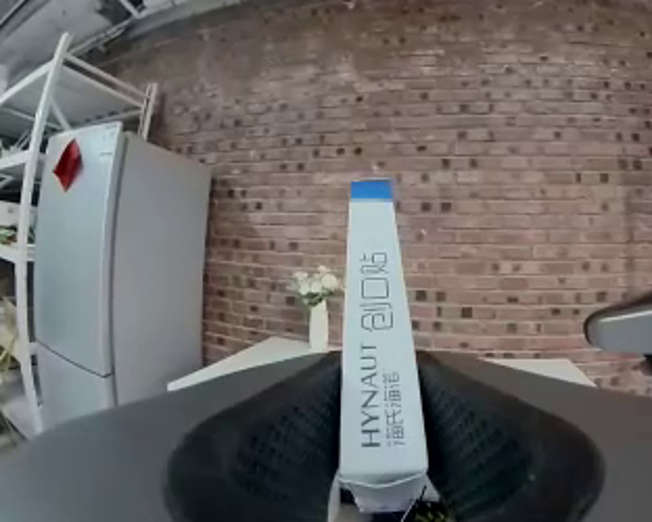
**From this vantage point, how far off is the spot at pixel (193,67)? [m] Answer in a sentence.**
The distance from the camera to the spot at pixel (193,67) is 1.59 metres.

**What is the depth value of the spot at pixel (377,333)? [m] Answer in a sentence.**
Along the camera's viewing axis, the spot at pixel (377,333) is 0.11 metres out.

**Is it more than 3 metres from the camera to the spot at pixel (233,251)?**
Nope.

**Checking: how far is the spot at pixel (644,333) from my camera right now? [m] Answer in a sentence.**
From the lens, the spot at pixel (644,333) is about 0.14 metres away.

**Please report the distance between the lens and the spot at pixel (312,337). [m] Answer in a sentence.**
The camera sees the spot at pixel (312,337) at a depth of 1.27 metres.

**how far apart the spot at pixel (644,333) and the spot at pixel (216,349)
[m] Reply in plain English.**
Straight-line distance, the spot at pixel (644,333) to the spot at pixel (216,349): 1.65 metres.

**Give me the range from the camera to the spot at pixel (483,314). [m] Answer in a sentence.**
Seen from the camera, the spot at pixel (483,314) lies at a depth of 1.13 metres.

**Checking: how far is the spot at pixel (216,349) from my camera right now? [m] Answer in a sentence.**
The estimated depth of the spot at pixel (216,349) from the camera is 1.57 metres.

